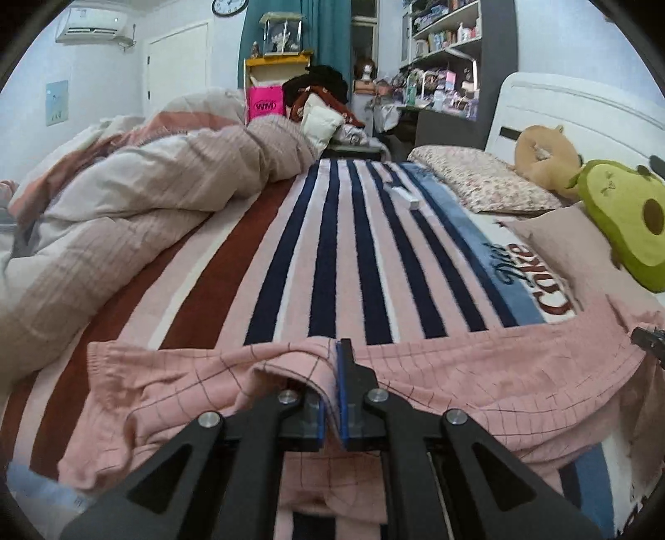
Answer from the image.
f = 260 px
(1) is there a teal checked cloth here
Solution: No.
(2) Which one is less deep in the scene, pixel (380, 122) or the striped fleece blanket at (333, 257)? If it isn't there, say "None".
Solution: The striped fleece blanket at (333, 257).
